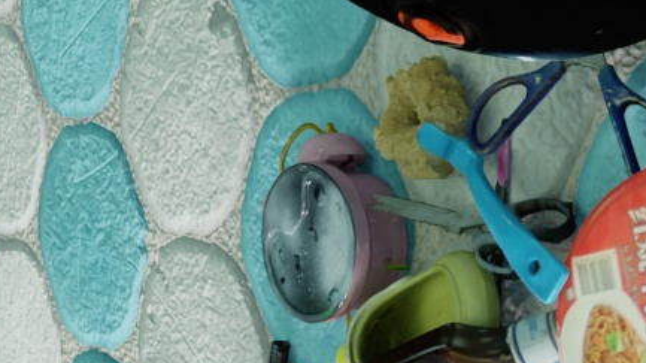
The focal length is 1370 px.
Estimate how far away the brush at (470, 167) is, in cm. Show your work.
Edges: (546, 65), (546, 304)
Real size across the view ≈ 15.2 cm
Size in the image = 304 − 65 = 239 px
Depth = focal length × real size / size in the image = 1370 × 15.2 / 239 = 87.1 cm
